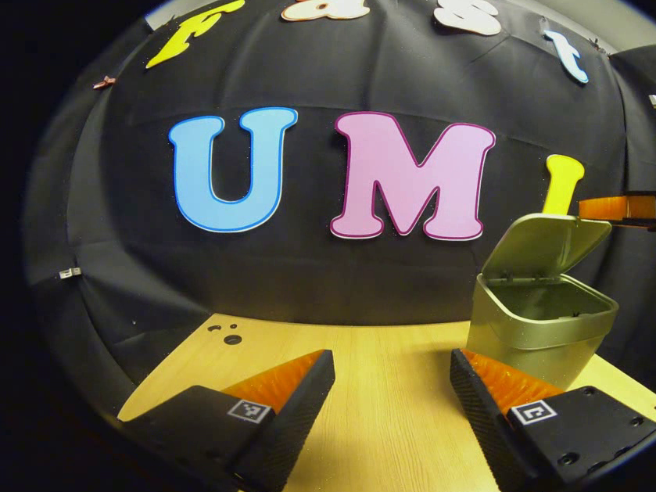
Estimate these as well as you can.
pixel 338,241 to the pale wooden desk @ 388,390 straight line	380 mm
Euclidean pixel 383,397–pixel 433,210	460 mm
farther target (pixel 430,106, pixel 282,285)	pixel 282,285
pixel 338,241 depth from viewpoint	551 mm
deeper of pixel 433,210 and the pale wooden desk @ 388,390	pixel 433,210
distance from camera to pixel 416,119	435 mm
